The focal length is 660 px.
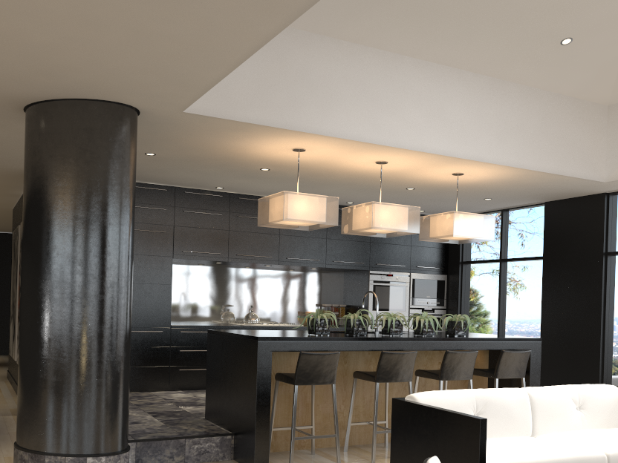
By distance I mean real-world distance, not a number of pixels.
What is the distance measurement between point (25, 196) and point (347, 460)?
3.34 meters

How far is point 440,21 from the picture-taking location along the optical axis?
5633 millimetres

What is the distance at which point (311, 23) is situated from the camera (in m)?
5.46

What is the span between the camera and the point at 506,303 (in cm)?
905

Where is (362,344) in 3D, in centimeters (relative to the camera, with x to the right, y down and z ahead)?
(45, 97, 554)

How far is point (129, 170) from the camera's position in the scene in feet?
15.9

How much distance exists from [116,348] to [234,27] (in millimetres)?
2419

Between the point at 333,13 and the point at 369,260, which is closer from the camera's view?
the point at 333,13

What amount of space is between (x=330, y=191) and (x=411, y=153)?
217cm

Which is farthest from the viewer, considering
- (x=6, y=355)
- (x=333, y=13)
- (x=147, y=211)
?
(x=6, y=355)

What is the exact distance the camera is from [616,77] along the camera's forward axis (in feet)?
22.1

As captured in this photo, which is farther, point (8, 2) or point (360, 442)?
point (360, 442)

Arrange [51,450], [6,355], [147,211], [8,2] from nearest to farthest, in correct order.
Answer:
[8,2]
[51,450]
[147,211]
[6,355]

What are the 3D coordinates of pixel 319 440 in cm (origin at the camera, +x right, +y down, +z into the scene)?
(9, 193, 591)

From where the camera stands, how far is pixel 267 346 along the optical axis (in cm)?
512

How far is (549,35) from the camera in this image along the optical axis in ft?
19.6

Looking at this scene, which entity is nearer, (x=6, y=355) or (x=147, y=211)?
(x=147, y=211)

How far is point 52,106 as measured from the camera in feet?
15.6

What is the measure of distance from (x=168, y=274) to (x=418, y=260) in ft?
12.4

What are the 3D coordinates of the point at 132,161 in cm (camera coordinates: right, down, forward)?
(-129, -51, 487)

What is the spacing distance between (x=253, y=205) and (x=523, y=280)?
12.2 feet

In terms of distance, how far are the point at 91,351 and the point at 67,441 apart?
663 millimetres

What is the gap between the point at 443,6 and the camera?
5.46 metres
